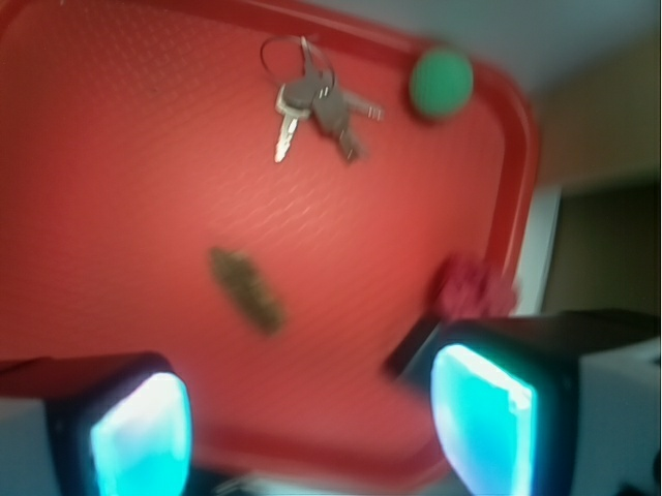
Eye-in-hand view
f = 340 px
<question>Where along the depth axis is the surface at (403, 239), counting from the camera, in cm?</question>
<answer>23.7 cm</answer>
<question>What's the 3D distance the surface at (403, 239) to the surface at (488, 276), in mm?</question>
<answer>61 mm</answer>
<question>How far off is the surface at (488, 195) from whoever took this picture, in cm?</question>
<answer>24.7 cm</answer>
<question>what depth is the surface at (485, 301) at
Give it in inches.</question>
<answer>8.7 in</answer>
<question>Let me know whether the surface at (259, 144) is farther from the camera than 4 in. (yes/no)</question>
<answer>Yes</answer>
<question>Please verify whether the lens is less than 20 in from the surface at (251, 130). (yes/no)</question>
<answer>Yes</answer>
